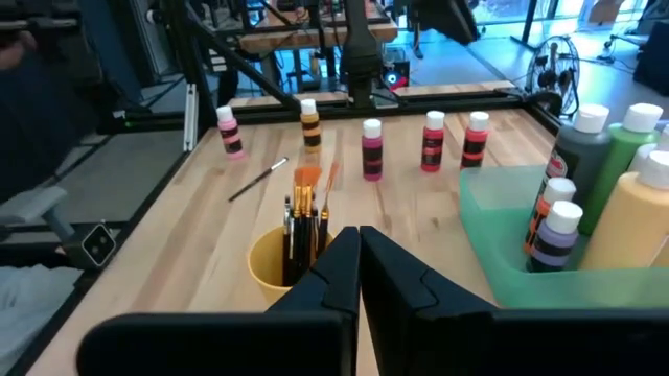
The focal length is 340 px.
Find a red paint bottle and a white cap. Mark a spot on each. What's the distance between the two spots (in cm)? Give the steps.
Red paint bottle: at (433, 131), depth ≈ 53.6 cm
White cap: at (642, 116), depth ≈ 34.8 cm
Difference in the image plane ≈ 16.3 cm
Depth difference = 53.6 - 34.8 = 18.8 cm
Distance = √(difference in the image plane² + depth difference²) = √(16.3² + 18.8²) = 24.9 cm
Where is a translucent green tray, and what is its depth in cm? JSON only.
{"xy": [498, 188], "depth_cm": 46.5}
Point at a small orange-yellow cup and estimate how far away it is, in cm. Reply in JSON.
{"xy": [263, 260], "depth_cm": 32.3}
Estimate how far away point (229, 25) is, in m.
1.86
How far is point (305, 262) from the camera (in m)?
0.33
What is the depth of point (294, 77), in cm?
318.5
